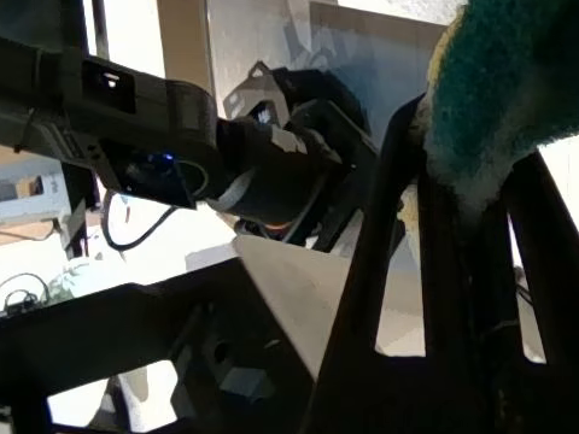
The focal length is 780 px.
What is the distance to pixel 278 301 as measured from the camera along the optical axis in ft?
1.082

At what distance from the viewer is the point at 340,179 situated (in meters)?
0.691

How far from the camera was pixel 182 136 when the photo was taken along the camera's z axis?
60.1 centimetres

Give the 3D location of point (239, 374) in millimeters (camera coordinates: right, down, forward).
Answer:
(-18, 59, 307)

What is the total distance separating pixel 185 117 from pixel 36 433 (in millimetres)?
339

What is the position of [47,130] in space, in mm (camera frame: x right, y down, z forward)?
(-165, -61, 555)

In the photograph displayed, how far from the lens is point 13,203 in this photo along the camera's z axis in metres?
2.274

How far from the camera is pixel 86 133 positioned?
22.24 inches

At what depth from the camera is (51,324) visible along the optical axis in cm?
32.1

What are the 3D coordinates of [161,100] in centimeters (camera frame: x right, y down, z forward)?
(-9.7, -9.0, 60.4)

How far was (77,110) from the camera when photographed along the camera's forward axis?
1.819 feet

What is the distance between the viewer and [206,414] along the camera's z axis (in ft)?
0.972

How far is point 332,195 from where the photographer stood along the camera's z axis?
2.264 feet

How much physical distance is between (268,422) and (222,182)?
0.376m
